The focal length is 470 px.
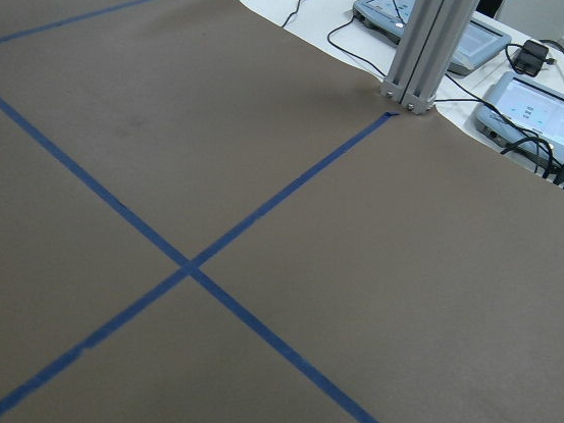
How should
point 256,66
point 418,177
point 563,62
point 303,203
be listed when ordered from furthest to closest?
point 563,62 > point 256,66 > point 418,177 > point 303,203

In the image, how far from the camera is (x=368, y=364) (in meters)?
0.369

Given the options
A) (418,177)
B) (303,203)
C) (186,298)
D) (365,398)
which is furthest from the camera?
(418,177)

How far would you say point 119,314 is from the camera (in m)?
0.364

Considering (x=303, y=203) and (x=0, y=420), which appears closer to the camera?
(x=0, y=420)

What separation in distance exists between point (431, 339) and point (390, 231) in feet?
0.385

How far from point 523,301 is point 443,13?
32.5 centimetres

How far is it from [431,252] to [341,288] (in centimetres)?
11.0

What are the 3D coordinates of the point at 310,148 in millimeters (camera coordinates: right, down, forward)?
(33, -72, 538)

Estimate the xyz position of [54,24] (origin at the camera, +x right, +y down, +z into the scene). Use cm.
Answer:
(-29.7, -24.4, 62.3)

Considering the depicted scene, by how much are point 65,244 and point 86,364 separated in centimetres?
11.2

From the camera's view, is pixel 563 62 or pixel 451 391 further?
pixel 563 62

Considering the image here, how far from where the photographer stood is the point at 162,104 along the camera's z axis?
0.547m

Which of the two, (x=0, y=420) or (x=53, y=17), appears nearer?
(x=0, y=420)

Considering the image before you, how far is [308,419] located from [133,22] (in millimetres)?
568

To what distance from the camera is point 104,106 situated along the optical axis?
529mm

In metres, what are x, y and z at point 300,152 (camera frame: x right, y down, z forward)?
(0.021, -0.066, 0.529)

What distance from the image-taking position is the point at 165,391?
33.0 cm

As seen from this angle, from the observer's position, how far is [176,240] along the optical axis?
0.420 meters

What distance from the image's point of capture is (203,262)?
0.409 meters

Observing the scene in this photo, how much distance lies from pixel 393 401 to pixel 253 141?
30.7 cm

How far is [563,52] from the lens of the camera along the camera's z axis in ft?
3.467

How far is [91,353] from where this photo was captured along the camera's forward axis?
13.40 inches
